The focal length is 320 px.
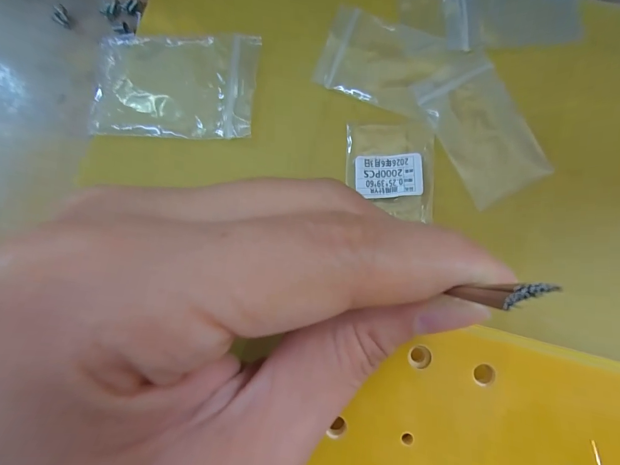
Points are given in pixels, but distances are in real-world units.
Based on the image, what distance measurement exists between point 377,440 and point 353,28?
6.71 inches

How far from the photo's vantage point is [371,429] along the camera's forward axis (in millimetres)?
86

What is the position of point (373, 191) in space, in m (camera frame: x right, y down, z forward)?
(0.029, -0.019, 0.147)

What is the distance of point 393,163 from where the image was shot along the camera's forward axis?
0.148 meters

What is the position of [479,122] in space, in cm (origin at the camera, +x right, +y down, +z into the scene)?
(7.8, -5.0, 14.6)

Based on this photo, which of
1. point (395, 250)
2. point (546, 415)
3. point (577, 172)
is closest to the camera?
point (395, 250)

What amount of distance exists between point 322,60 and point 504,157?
97 millimetres

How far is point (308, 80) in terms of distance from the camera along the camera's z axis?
157 millimetres

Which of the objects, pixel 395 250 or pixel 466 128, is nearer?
pixel 395 250

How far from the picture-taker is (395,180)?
0.147 metres

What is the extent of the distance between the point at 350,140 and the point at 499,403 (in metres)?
0.116

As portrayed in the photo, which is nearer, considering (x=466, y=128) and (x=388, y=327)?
(x=388, y=327)

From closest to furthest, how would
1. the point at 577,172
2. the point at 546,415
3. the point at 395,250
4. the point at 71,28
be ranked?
the point at 395,250 → the point at 546,415 → the point at 577,172 → the point at 71,28

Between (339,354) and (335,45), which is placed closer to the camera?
(339,354)

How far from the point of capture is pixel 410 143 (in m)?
0.147

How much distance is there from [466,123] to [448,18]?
0.051 m

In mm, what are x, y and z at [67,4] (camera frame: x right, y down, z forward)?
(-136, -128, 179)

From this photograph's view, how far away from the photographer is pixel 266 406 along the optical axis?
6.0 cm

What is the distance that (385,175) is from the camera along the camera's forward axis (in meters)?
0.148

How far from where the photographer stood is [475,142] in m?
0.146

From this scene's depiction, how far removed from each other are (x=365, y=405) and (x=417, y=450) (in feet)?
0.057

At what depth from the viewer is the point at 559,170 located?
144 mm

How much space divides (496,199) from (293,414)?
131 millimetres
